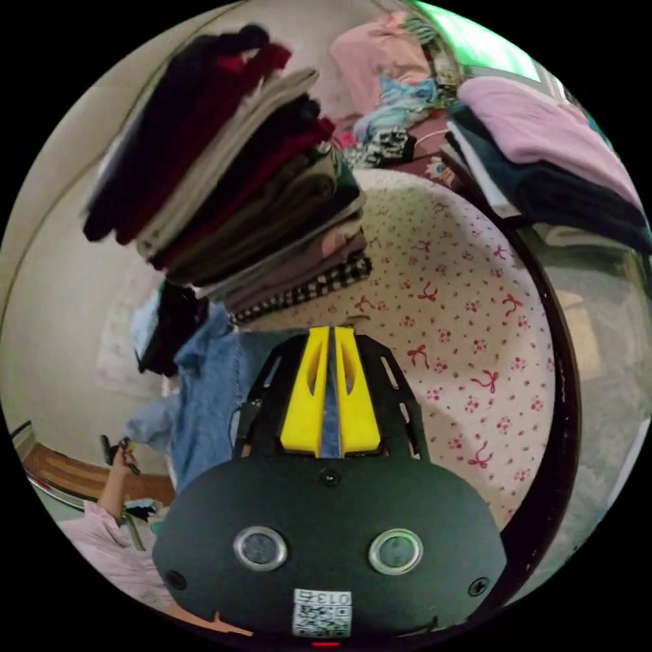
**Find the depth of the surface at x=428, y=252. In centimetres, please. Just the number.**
27.5

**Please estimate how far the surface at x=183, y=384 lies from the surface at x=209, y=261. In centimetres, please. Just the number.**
47.4

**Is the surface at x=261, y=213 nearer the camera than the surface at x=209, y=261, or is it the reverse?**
surface at x=261, y=213

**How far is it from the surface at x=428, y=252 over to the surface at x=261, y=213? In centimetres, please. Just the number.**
26.3

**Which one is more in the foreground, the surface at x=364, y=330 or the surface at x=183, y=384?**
surface at x=364, y=330

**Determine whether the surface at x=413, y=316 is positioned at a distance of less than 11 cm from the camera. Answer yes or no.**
no

